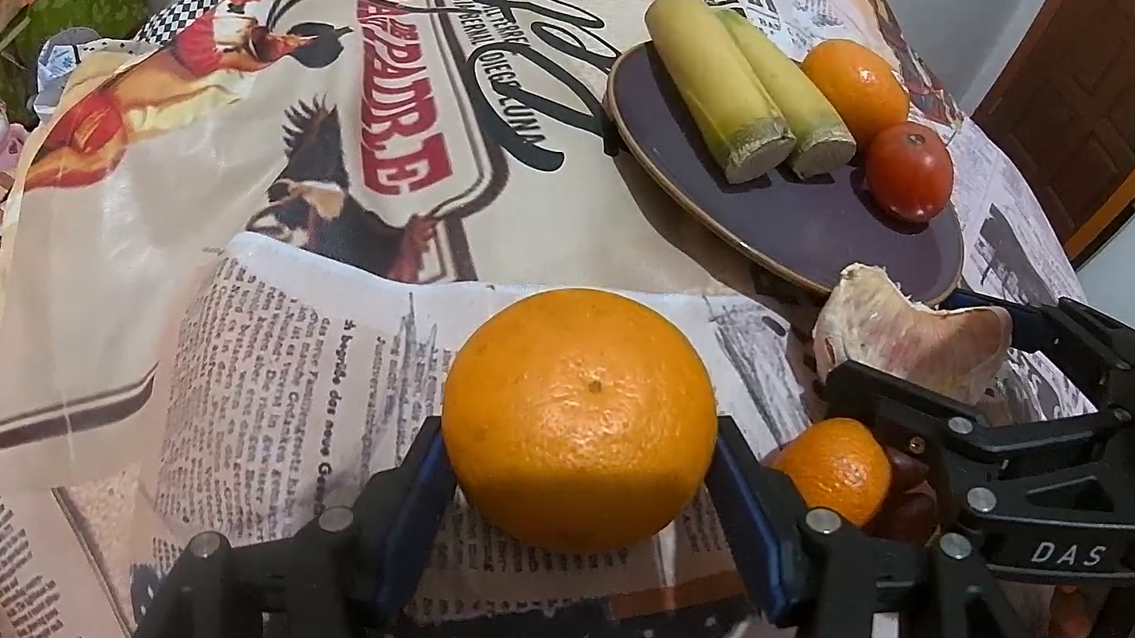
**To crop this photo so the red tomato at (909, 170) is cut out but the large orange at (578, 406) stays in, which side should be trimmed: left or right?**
right

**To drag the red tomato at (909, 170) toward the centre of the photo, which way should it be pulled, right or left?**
left

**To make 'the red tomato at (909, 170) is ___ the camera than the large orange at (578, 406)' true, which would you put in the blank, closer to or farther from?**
farther from

